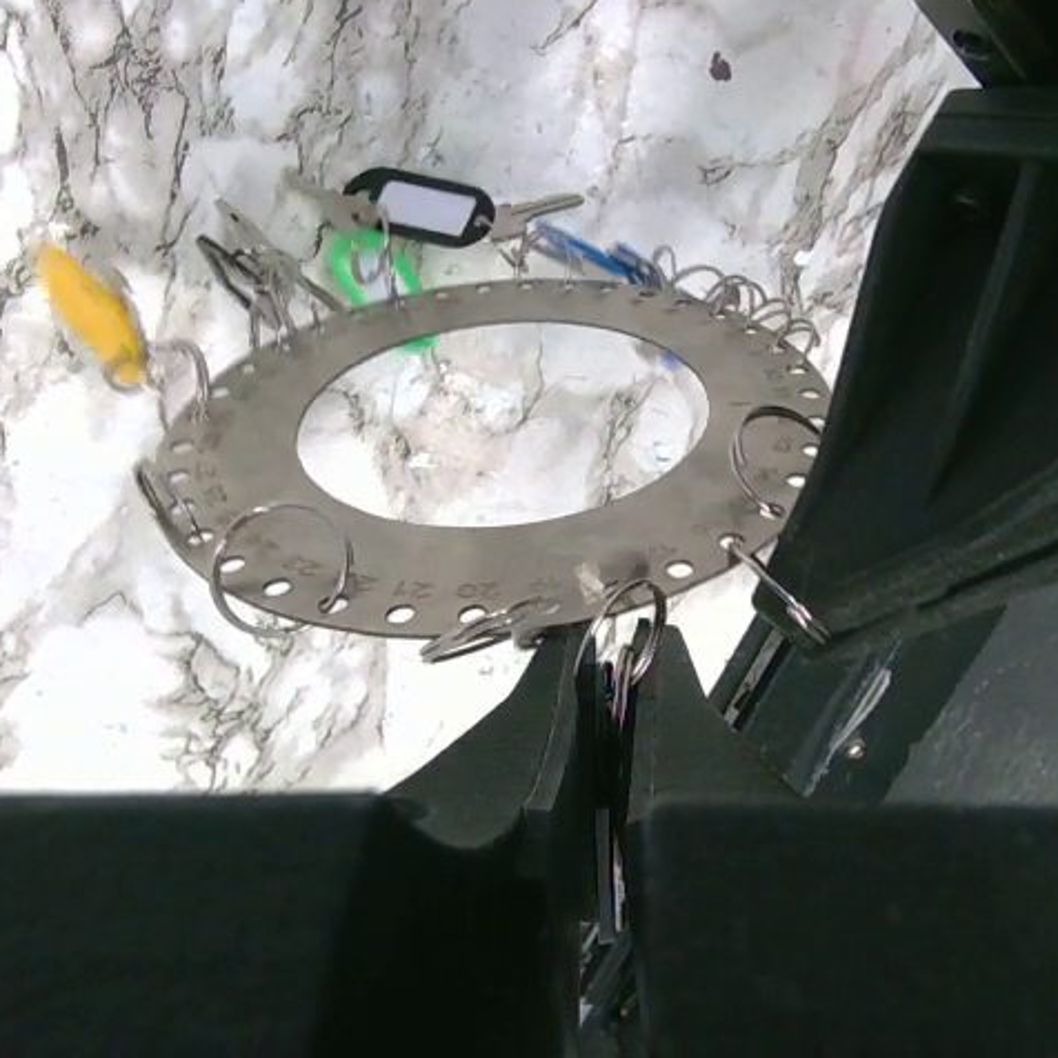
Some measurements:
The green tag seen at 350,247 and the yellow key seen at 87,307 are 7.7 cm apart.
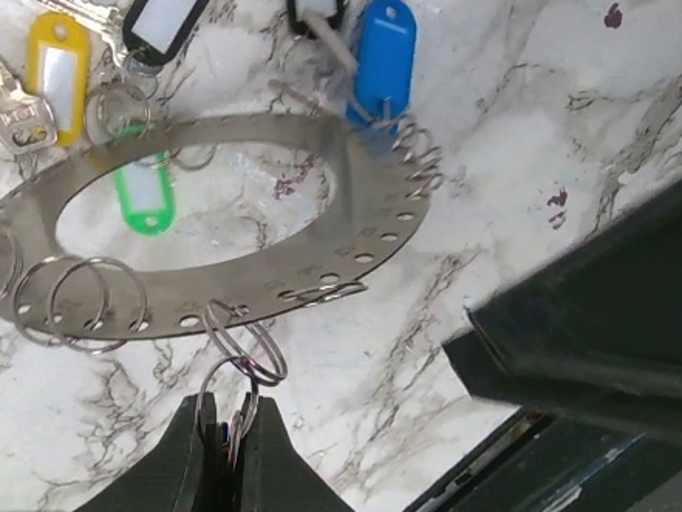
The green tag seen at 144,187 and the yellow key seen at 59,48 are 6.2 cm apart.
